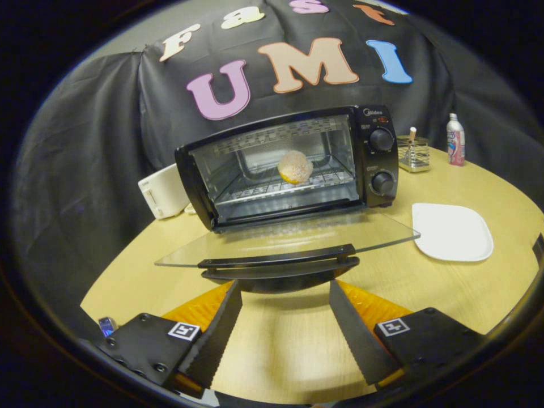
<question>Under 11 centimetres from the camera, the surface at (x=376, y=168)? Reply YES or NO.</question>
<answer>NO</answer>
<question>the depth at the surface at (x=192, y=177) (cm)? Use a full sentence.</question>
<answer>The camera is separated from the surface at (x=192, y=177) by 26.3 centimetres.</answer>
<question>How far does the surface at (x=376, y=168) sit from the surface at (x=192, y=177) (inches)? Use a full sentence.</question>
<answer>Measured in 3D, the distance from the surface at (x=192, y=177) to the surface at (x=376, y=168) is 10.7 inches.</answer>
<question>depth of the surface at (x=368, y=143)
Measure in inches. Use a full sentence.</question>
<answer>The distance between the lens and the surface at (x=368, y=143) is 8.5 inches.</answer>
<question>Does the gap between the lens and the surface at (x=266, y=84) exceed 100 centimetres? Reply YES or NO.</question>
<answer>NO</answer>
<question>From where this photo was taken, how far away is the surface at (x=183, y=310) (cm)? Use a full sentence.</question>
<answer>The z-distance from the camera to the surface at (x=183, y=310) is 8.6 centimetres.</answer>
